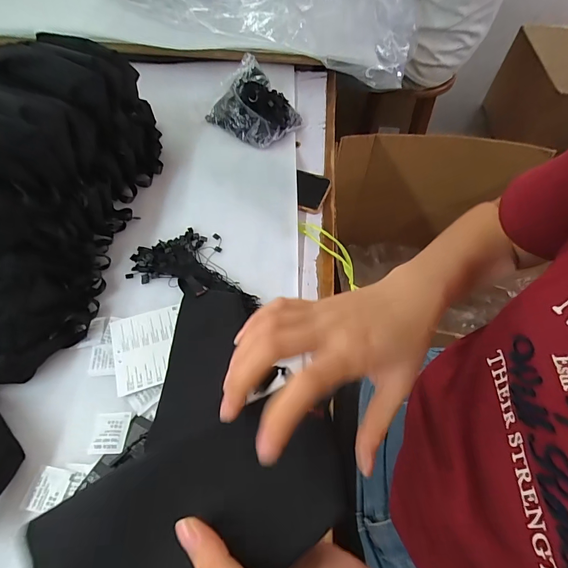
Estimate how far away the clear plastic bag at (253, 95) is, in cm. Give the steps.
Edges: (228, 81), (300, 127)
True size ≈ 15.5 cm
Size in pixels = √((300 - 228)² + (127 - 81)²) = 85 px
Focal length ≈ 360 px
Depth = focal length · true size / size in pixels = 360 · 15.5 / 85 = 65.6 cm
